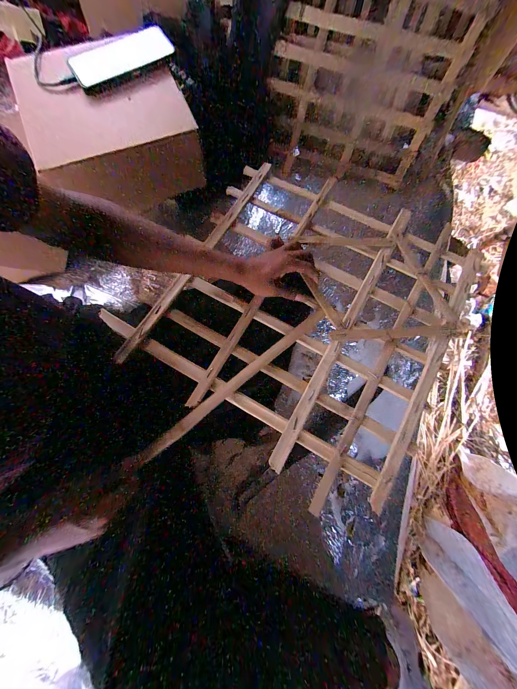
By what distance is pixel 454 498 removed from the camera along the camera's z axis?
0.826 meters

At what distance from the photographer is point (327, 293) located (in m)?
0.388

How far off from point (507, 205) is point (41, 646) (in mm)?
2337

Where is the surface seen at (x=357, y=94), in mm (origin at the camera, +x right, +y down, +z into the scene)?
(211, -536, 487)

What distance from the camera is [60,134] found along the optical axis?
43.3 cm

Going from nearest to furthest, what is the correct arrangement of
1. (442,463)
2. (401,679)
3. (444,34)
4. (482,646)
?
(401,679)
(444,34)
(482,646)
(442,463)

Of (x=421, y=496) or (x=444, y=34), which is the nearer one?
(x=444, y=34)

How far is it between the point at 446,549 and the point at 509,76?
1.374 metres

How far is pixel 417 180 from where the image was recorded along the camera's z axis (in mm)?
573

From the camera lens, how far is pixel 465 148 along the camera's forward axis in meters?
0.621

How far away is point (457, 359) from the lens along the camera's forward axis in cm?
106.8

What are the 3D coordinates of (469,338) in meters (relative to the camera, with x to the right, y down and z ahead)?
(1.014, -0.027, 1.092)

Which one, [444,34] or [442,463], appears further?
[442,463]

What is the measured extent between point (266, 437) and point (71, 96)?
27.93 inches

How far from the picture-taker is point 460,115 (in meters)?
0.614

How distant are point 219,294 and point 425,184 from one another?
0.606 meters

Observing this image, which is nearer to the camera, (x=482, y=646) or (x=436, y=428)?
(x=482, y=646)

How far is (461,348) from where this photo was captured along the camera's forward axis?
1.082 m

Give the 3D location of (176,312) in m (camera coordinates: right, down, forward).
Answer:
(-0.141, -0.054, 0.387)

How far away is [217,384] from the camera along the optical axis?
0.353m

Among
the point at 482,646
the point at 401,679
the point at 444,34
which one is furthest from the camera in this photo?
the point at 482,646

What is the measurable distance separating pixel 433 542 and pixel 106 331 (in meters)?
1.193

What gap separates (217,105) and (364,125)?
34.1 centimetres
